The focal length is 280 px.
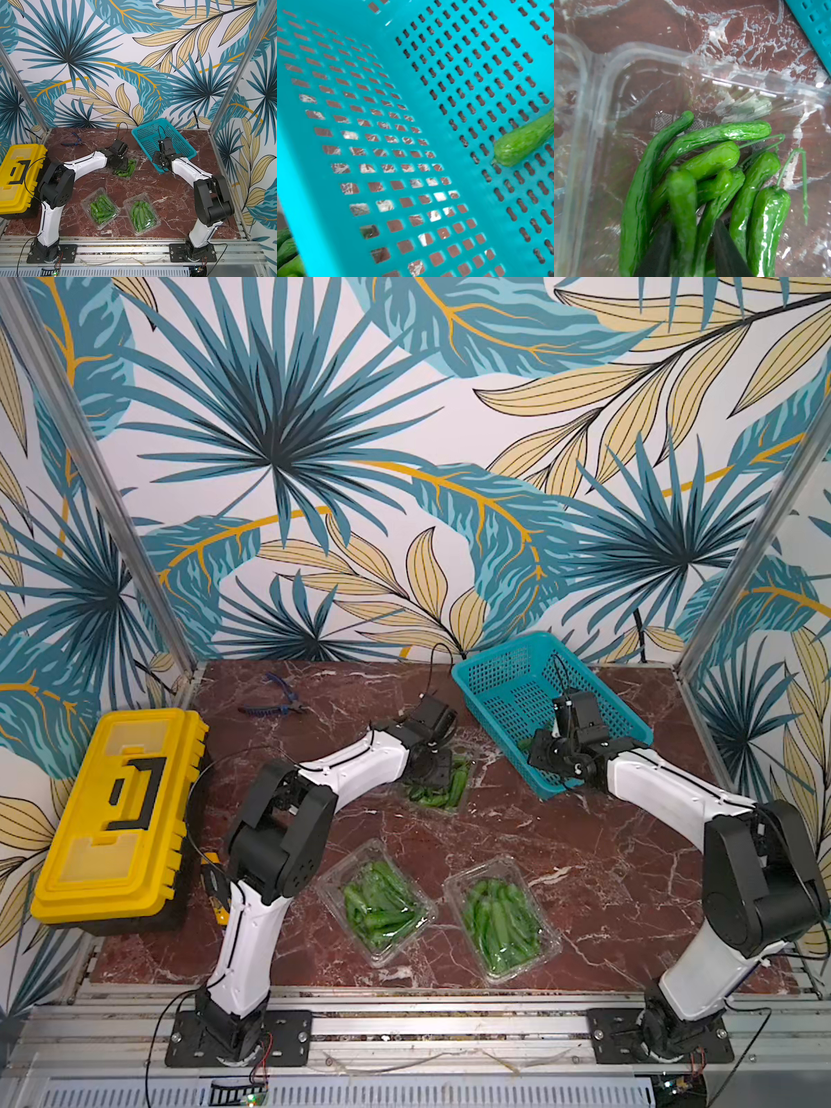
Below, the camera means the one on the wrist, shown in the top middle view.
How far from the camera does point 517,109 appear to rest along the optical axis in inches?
7.60

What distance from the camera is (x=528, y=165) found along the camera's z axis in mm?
183

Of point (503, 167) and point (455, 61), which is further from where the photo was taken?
point (455, 61)

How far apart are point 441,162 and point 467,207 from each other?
1.37 inches

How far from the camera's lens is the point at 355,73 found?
0.21 meters

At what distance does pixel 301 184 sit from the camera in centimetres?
11.9

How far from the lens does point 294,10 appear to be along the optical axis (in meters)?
0.21

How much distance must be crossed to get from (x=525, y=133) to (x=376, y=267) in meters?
0.11

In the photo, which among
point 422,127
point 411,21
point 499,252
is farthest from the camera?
point 411,21

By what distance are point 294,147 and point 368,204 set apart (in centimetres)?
3.4

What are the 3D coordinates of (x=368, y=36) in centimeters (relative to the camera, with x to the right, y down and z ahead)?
(-3.4, -7.7, 25.9)

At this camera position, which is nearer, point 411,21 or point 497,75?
point 497,75

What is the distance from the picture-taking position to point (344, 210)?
0.402 ft

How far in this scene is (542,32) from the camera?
19.3cm

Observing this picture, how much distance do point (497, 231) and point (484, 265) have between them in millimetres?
31

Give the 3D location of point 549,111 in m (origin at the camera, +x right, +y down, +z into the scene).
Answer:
(0.083, -0.016, 0.164)

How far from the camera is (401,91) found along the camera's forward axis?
0.23m

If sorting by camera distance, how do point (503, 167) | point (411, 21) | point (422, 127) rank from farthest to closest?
point (411, 21) → point (422, 127) → point (503, 167)

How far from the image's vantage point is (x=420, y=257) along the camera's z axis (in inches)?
5.00

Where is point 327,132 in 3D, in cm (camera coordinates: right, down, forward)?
(-3.7, -0.2, 15.1)

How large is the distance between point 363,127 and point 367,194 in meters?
0.05

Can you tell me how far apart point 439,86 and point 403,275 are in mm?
149

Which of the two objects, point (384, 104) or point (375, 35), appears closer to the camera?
point (384, 104)
